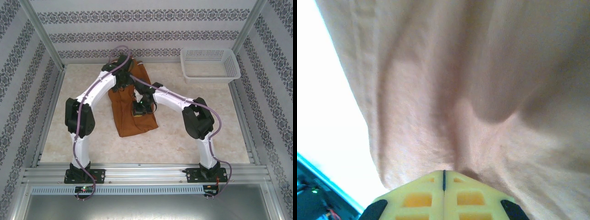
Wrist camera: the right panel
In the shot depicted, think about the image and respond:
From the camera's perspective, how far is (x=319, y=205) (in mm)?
346

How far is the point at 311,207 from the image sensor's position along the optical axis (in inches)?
13.12

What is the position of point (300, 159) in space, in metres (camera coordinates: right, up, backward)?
(-0.295, -0.098, -0.366)

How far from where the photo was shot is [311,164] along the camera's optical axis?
35.3 centimetres

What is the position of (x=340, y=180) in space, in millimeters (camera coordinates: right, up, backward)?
(-181, -120, -313)

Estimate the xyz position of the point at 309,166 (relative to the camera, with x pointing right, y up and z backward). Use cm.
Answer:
(-26.8, -10.8, -35.6)

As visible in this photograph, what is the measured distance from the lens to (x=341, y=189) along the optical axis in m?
0.33

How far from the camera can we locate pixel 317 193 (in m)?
0.35

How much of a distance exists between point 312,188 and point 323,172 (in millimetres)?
54

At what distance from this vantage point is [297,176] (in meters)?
0.39

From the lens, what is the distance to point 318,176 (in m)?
0.35

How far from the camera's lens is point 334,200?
343 millimetres

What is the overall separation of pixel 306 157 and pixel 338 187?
0.316 ft

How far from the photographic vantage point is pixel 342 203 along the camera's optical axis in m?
0.33
